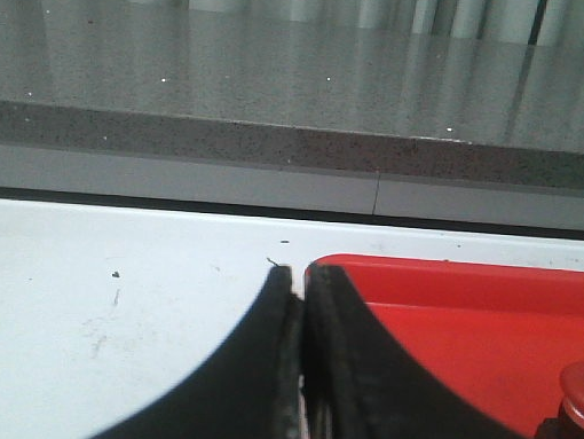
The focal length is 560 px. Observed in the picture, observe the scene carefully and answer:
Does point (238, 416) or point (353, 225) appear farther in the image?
point (353, 225)

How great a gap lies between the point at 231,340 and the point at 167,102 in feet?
1.56

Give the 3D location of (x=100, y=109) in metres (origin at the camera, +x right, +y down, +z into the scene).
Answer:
(-0.171, -0.098, 0.502)

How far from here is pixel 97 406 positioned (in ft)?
1.09

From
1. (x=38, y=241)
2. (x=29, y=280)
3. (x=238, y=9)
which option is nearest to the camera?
(x=29, y=280)

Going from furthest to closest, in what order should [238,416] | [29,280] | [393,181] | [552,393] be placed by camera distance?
[393,181], [29,280], [552,393], [238,416]

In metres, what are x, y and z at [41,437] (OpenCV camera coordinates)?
(-0.131, 0.114, 0.312)

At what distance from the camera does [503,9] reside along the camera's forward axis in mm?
1018

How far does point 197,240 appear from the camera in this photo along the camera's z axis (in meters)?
0.50

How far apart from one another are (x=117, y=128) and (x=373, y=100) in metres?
0.27

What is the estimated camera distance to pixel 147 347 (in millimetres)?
378

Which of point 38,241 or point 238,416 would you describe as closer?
point 238,416

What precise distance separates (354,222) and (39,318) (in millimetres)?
296

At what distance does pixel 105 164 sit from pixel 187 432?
0.50m

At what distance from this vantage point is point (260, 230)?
527mm

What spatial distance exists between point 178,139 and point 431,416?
0.47 m

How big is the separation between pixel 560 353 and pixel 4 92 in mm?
510

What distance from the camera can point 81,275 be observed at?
44.1 centimetres

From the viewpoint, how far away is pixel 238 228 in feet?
1.73

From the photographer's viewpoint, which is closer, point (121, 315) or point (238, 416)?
point (238, 416)

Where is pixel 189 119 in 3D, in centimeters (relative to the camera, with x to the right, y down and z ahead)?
(-9.2, -9.0, 50.4)

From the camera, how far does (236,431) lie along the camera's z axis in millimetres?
66

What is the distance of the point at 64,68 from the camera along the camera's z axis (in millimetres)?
603
